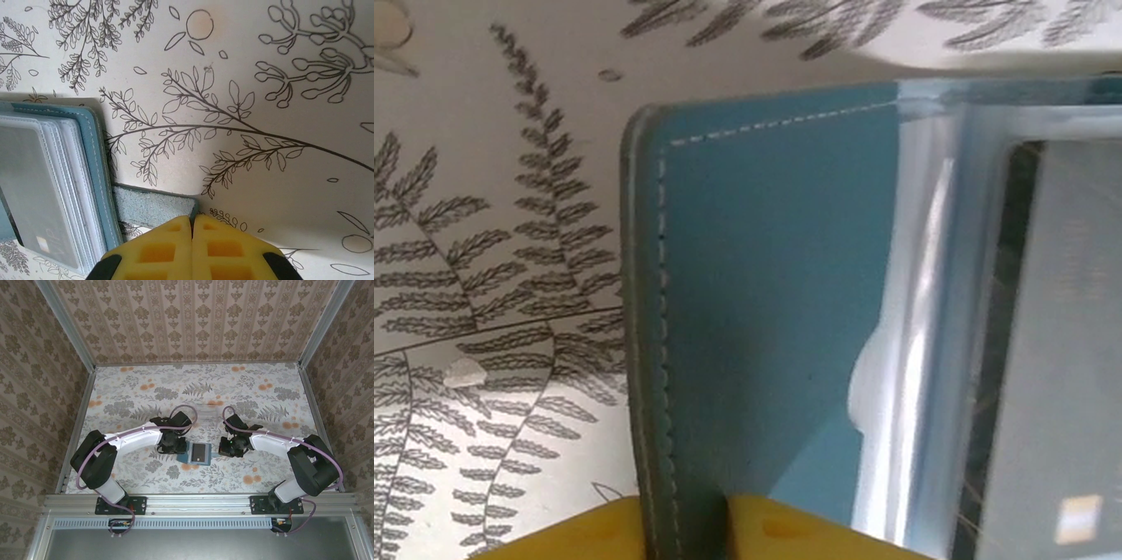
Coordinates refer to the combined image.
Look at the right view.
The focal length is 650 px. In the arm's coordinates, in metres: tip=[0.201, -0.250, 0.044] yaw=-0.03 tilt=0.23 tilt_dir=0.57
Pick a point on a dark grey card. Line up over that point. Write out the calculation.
Dark grey card: pixel (1086, 370)
Spot straight below the gripper: (691, 524)
Gap right in the image ≈ 0.078 m
Gap up in the image ≈ 0.009 m
Image right, in the arm's axes = (cos(yaw), sin(yaw)) = (cos(-0.03), sin(-0.03)) = (1.000, -0.030)
Image up, in the arm's axes = (-sin(yaw), cos(yaw)) = (0.030, 1.000)
Move = gap right · image right + gap up · image up = 0.078 · (1.000, -0.030) + 0.009 · (0.030, 1.000) = (0.078, 0.007) m
Goal = tip + move = (0.201, -0.250) + (0.078, 0.007) = (0.279, -0.243) m
Length of the move = √(0.078² + 0.007²) = 0.078 m
Already lined up (within 0.02 m)? 0.078 ≥ 0.02, so no
